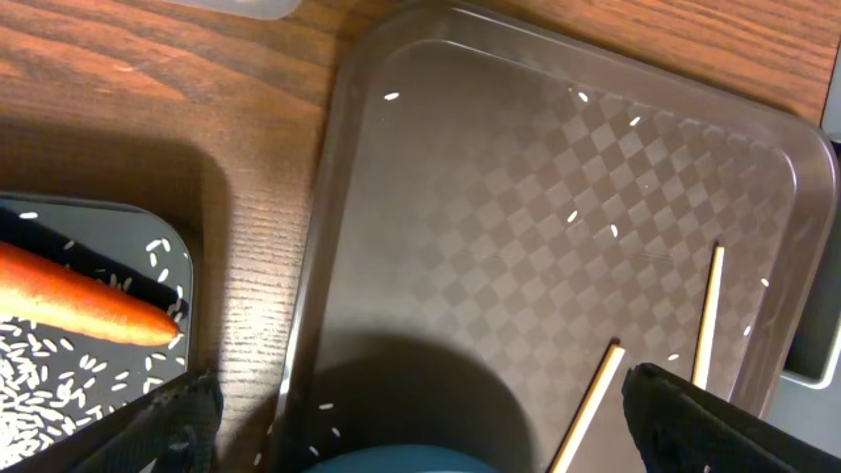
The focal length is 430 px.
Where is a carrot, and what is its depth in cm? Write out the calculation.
Position in the image: (50, 296)
Edge pixels: (71, 331), (92, 280)
Apparent span = √((92 - 71)² + (331 - 280)²) = 55 px
Actual span ≈ 2.2 cm
Depth = focal length · actual span / apparent span = 430 · 2.2 / 55 = 17.2 cm
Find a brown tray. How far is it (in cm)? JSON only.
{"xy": [535, 189], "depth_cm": 22.6}
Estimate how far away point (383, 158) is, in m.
0.206
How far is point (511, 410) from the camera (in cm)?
24.7
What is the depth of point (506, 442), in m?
0.251
